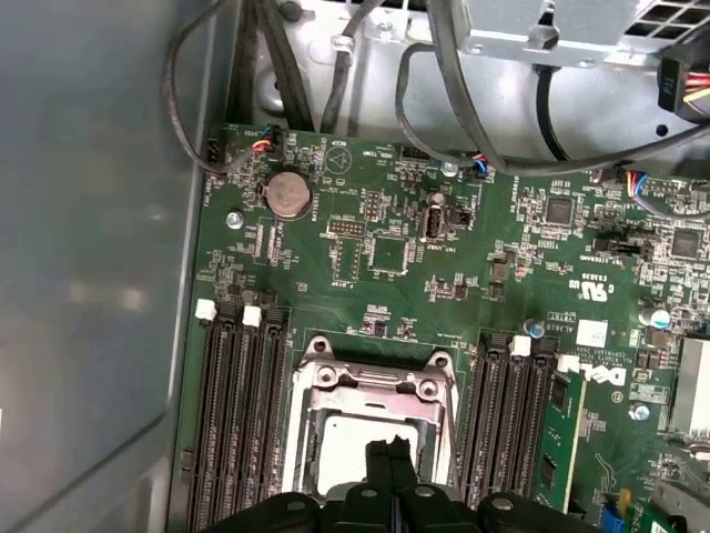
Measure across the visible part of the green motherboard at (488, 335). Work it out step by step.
Physical size ≈ 22.6 cm
Opposite edges: (189, 330), (682, 339)
Size in pixels = sqrt((682 - 189)^2 + (339 - 330)^2) = 493 px
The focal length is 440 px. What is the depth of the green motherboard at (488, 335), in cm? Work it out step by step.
Depth = focal length * physical size / size in pixels = 440 * 22.6 / 493 = 20.2 cm
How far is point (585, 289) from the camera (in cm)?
19.8
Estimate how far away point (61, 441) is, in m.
0.128
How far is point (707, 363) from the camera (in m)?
0.187
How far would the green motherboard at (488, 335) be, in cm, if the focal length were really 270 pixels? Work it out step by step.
Depth = focal length * physical size / size in pixels = 270 * 22.6 / 493 = 12.4 cm
